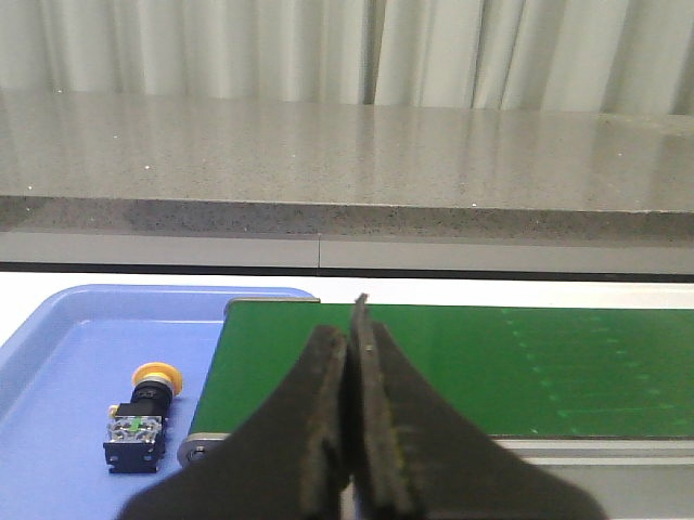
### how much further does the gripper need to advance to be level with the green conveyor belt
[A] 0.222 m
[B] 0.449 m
A

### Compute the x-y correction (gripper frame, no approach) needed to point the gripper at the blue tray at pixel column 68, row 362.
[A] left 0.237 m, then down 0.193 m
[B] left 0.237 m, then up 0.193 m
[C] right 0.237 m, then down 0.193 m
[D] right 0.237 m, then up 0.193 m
A

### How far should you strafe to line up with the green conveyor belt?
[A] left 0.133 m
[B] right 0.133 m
B

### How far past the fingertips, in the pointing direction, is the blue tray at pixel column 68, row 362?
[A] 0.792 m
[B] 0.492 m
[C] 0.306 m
C

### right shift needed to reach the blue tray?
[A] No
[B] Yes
A

